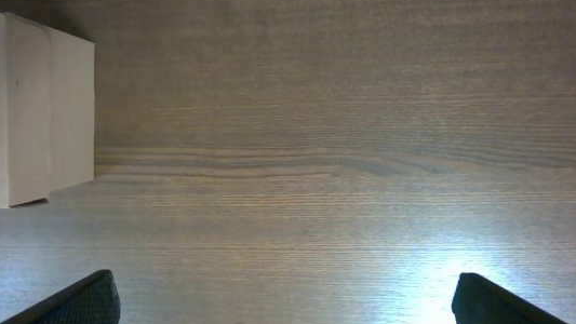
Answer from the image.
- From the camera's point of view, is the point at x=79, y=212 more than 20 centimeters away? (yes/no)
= yes
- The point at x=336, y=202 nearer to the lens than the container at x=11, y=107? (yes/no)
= no
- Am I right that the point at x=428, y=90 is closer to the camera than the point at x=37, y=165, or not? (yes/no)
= no
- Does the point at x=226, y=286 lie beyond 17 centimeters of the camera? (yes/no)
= yes
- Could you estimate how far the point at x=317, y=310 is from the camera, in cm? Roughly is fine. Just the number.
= 35
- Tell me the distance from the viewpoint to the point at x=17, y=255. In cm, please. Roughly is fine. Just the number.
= 37
